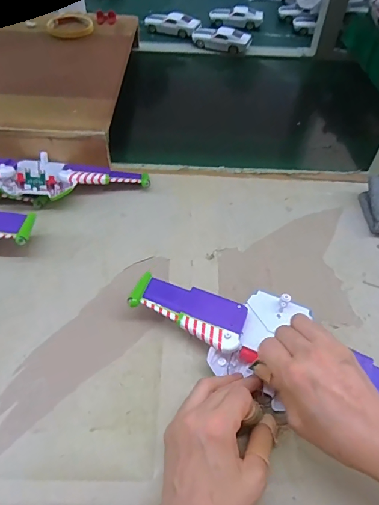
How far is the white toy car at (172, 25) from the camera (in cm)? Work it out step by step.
Endpoints: (145, 18), (199, 27)
True span ≈ 13.2 cm
Span in pixels = √((199 − 145)² + (27 − 18)²) = 55 px
Focal length ≈ 370 px
Depth = focal length × true span ÷ span in pixels = 370 × 13.2 ÷ 55 = 88.8 cm
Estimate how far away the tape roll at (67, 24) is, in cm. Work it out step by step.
Endpoints: (46, 26), (94, 26)
True span ≈ 9.6 cm
Span in pixels = 94 − 46 = 48 px
Depth = focal length × true span ÷ span in pixels = 370 × 9.6 ÷ 48 = 74.0 cm
